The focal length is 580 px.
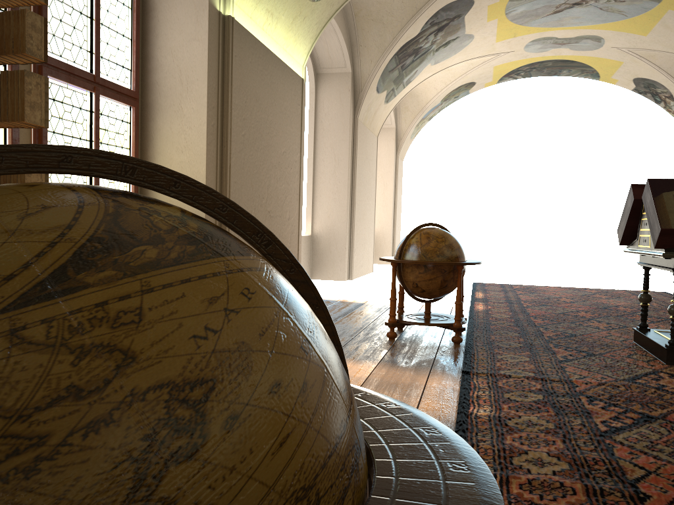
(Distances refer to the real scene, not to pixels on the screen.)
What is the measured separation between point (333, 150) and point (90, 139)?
8933 mm

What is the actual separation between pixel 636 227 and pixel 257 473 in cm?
756

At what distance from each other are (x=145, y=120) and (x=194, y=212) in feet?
4.32

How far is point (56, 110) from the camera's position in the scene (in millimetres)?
5830

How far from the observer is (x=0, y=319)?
1.77ft

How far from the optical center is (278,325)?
0.72 m

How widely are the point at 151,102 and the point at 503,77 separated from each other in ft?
59.7

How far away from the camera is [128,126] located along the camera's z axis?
701 cm

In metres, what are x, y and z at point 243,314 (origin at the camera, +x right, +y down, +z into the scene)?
(-0.11, 0.06, 0.68)

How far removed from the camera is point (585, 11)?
1601 cm

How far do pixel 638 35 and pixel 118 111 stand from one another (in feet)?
52.8

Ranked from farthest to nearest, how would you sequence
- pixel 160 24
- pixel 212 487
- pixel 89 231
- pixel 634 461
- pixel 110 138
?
pixel 160 24 → pixel 110 138 → pixel 634 461 → pixel 89 231 → pixel 212 487

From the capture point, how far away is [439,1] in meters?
13.4

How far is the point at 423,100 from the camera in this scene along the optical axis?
21443 millimetres

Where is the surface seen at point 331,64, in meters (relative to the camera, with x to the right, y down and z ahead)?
(-0.14, -4.97, 14.48)

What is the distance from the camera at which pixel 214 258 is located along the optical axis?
0.73 metres

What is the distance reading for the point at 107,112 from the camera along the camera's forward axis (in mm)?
6615

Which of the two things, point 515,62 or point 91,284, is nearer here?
point 91,284

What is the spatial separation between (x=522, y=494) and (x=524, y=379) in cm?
245

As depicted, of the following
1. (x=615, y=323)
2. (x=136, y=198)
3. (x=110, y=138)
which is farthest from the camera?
(x=615, y=323)

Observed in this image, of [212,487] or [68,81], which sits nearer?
[212,487]

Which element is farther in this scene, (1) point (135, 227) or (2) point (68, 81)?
(2) point (68, 81)

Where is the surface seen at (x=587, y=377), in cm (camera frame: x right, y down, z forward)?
(233, 105, 543)
